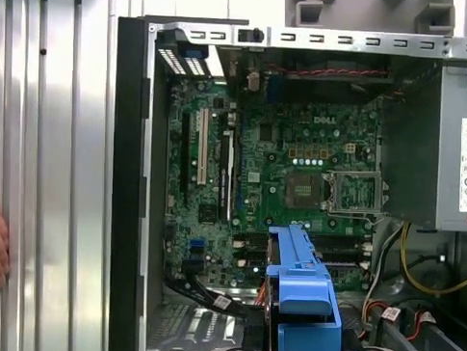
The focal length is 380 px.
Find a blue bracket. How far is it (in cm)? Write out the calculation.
Position in the image: (309, 344)
Opposite edges: (281, 317), (338, 312)
Span in pixels = √((338 - 281)² + (317 - 312)²) = 57 px
True span ≈ 2.0 cm
Depth = focal length · true span / span in pixels = 380 · 2.0 / 57 = 13.3 cm
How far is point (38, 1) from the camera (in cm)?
45.3
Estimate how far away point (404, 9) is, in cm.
46.5
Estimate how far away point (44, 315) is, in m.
0.456
